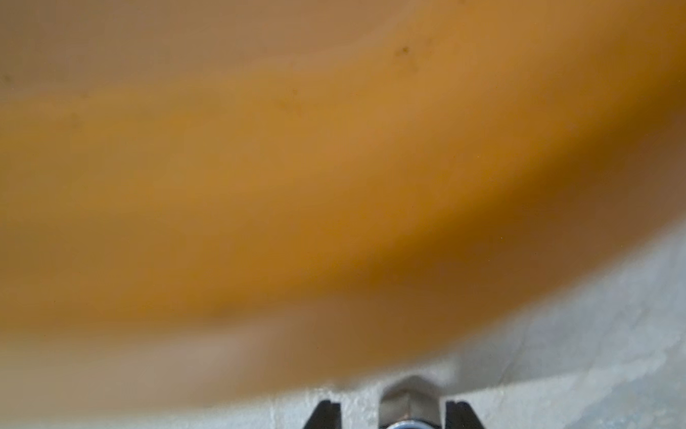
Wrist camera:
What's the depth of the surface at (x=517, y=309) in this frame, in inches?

3 inches.

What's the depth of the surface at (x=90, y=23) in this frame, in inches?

3 inches.

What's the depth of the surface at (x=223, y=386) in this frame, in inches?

4 inches.

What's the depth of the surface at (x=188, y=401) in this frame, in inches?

5 inches.

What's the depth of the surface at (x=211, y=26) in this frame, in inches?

3 inches.

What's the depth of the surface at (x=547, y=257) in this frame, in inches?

3 inches.

